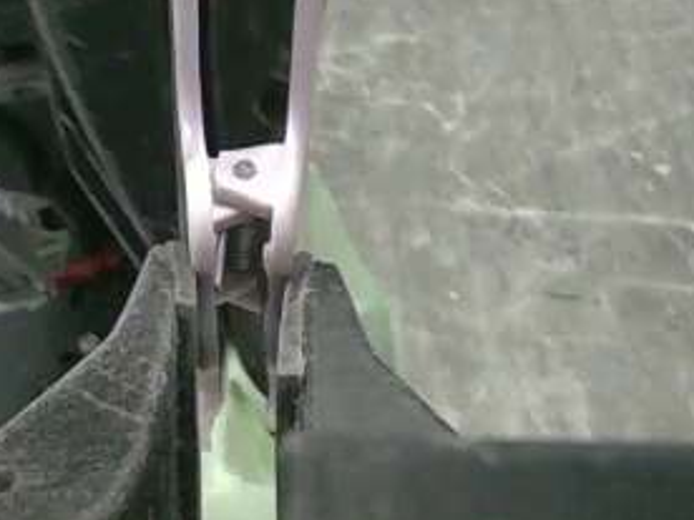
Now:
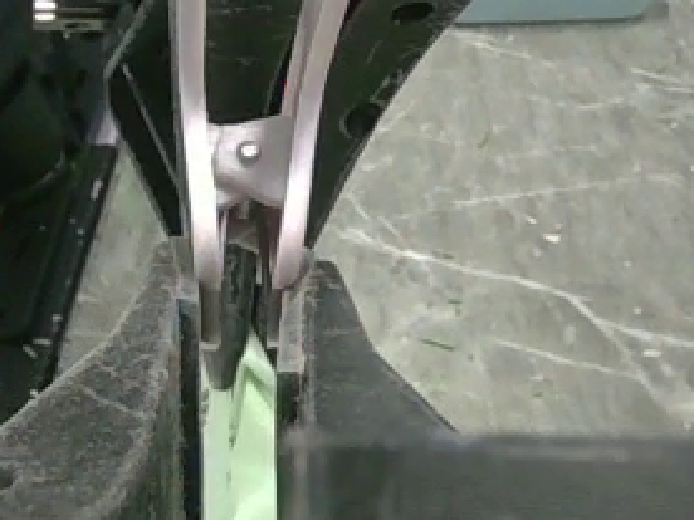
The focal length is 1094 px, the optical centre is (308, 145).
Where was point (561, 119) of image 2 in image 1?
[652, 48]
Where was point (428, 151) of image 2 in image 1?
[523, 108]
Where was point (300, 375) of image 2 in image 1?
on the gripper
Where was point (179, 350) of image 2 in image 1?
on the gripper
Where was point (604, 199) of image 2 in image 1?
out of view
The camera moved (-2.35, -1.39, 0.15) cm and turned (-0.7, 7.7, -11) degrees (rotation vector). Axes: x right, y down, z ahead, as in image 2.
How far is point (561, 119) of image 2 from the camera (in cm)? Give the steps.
Same point in image 1: (652, 48)
Lens distortion: small
Without the rotation = (652, 48) rotated by (0.7, -7.7, 11) degrees = (510, 89)
Shift in x = 510 - 561 = -51 px
Pixels from centre = 510 - 308 = 202 px
Depth = (focal length × move right - pixels from centre × move ahead) / shift = (1094 × (-2.35) - 202 × 0.15) / (-51) = (-2570.9 - 30.3) / (-51) = -2601.2 / (-51) = 51.0 cm
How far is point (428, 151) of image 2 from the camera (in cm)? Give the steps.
Same point in image 1: (523, 108)
Lens distortion: small
Without the rotation = (523, 108) rotated by (0.7, -7.7, 11) degrees = (379, 123)
Shift in x = 379 - 428 = -49 px
Pixels from centre = 379 - 308 = 71 px
Depth = (focal length × move right - pixels from centre × move ahead) / shift = (1094 × (-2.35) - 71 × 0.15) / (-49) = (-2570.9 - 10.65) / (-49) = -2581.55 / (-49) = 52.7 cm
